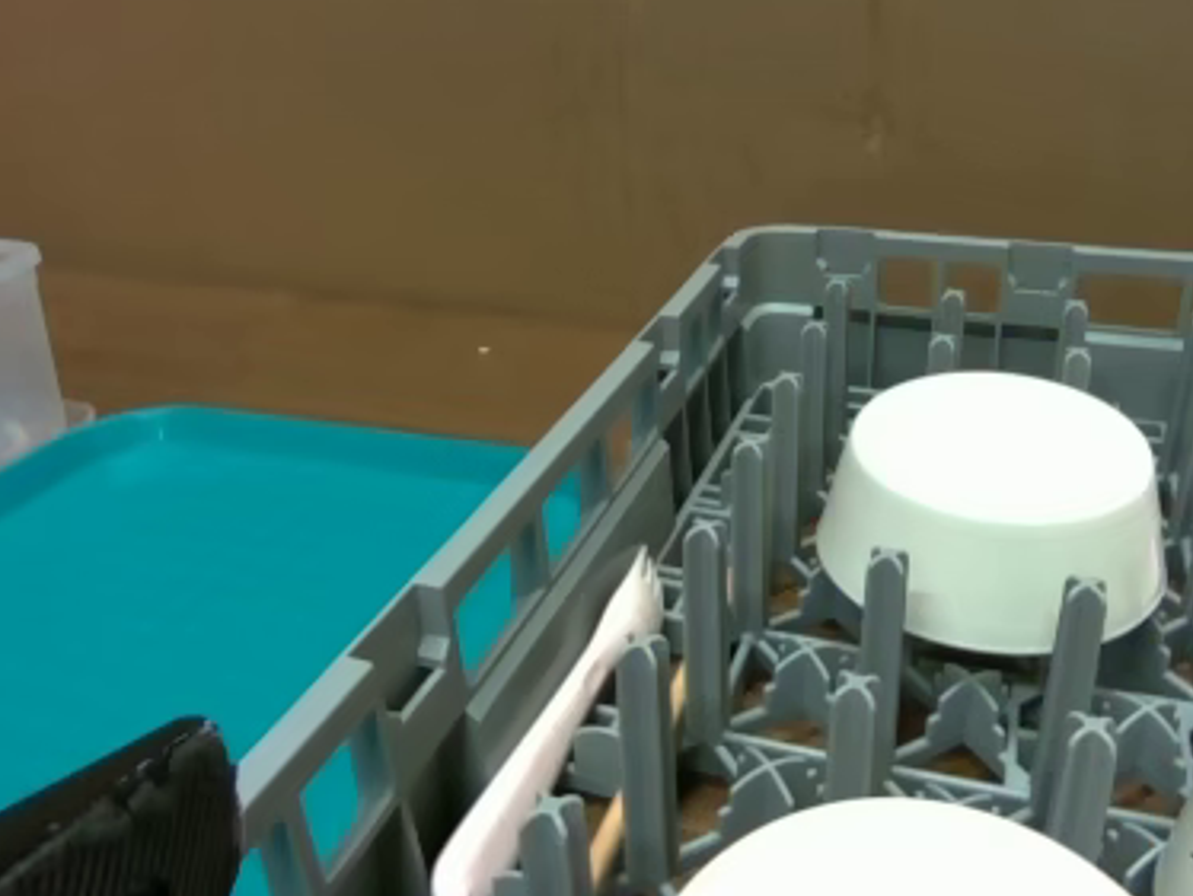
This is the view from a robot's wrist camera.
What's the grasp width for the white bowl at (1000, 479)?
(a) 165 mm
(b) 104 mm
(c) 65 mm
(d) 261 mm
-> b
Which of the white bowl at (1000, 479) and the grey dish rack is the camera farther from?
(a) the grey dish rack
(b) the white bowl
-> b
